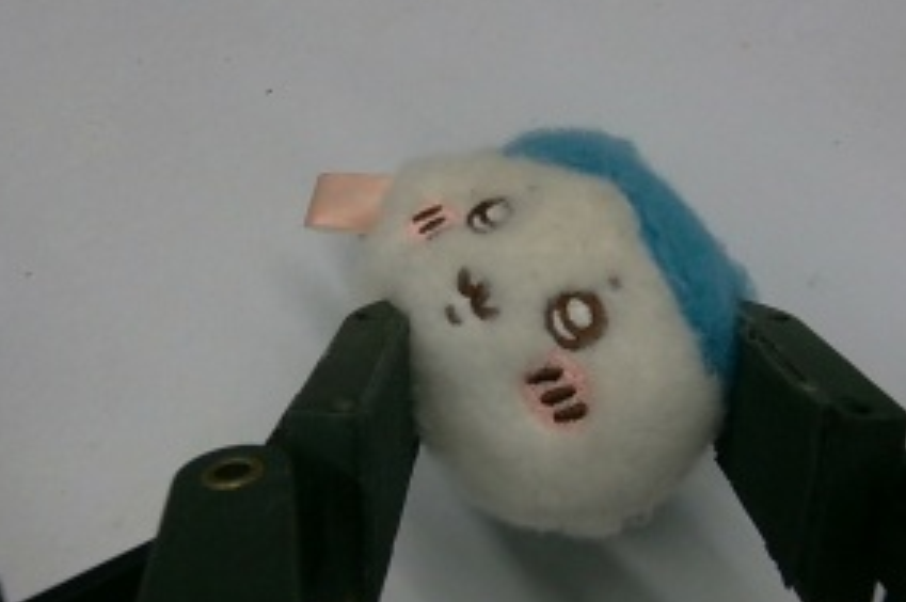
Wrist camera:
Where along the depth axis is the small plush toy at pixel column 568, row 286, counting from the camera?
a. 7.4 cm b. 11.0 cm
a. 7.4 cm
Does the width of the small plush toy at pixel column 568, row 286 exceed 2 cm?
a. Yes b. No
a. Yes
